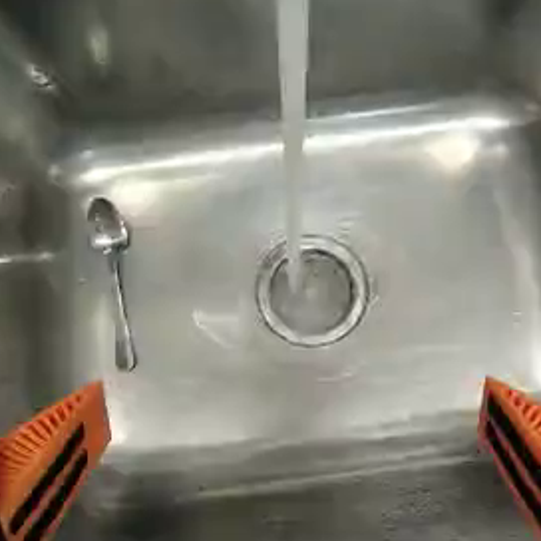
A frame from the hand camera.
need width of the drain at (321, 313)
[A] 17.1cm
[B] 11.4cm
[B]

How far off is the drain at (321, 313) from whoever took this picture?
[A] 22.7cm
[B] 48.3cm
[B]

